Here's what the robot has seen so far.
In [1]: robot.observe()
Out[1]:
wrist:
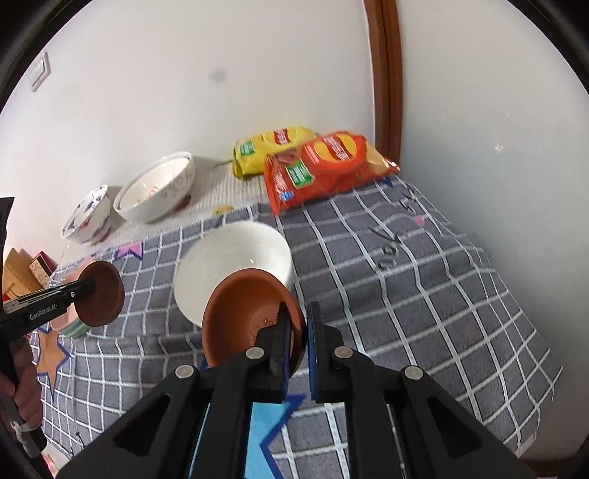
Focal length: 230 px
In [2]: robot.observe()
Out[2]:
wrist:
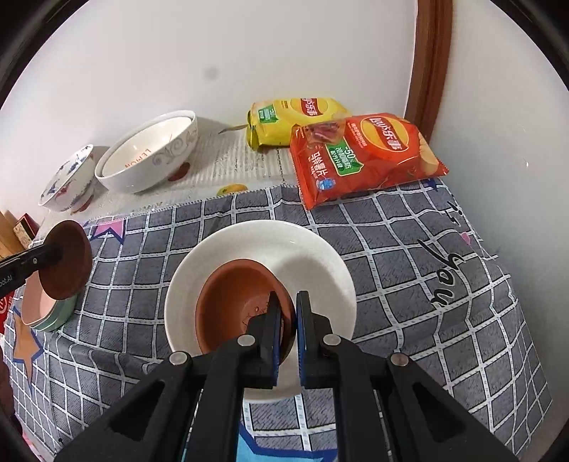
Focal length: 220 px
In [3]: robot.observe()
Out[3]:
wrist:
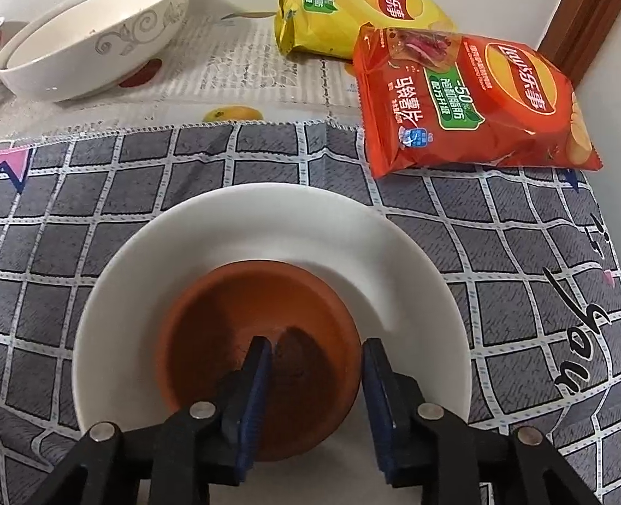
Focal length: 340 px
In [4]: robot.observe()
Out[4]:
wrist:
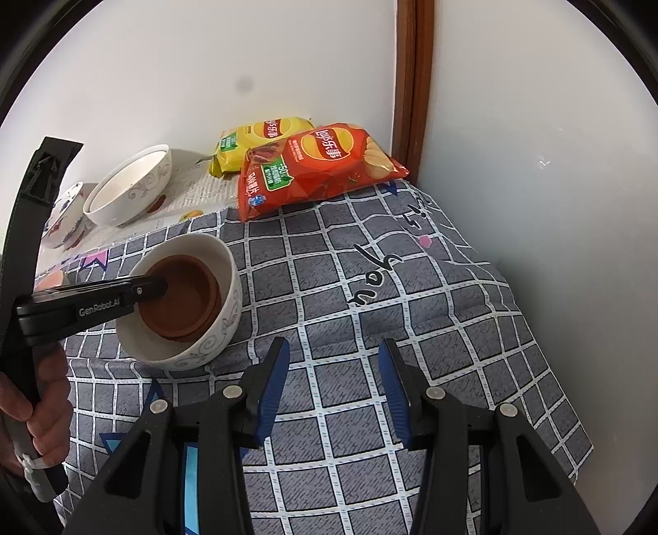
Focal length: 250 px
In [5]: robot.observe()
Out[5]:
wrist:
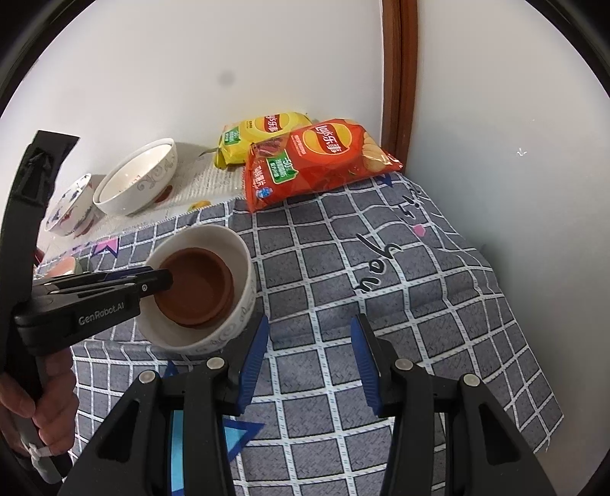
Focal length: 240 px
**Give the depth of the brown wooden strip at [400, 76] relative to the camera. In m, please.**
0.343 m

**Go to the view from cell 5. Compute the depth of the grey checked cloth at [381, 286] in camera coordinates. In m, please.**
0.199 m

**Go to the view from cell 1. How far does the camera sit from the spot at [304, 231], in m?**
0.290 m

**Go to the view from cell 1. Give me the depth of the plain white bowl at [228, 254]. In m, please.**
0.247 m

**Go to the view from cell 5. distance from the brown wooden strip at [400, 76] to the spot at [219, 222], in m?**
0.446 m

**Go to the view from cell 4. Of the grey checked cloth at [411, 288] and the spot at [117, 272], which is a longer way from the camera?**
the spot at [117, 272]

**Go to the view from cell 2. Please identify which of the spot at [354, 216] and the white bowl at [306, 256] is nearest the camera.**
the white bowl at [306, 256]

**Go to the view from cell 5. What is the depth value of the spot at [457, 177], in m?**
0.334 m

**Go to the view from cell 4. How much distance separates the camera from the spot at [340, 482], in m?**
0.135 m

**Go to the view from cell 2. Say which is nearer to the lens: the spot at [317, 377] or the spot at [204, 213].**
the spot at [317, 377]

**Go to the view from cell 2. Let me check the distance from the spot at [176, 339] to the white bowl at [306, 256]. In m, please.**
0.106 m

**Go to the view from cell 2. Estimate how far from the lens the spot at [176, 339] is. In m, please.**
0.114 m

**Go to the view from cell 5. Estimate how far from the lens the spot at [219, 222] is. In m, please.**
0.289 m

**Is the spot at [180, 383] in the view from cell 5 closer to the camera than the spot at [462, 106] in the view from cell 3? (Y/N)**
Y

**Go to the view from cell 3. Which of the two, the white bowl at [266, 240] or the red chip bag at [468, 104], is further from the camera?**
the red chip bag

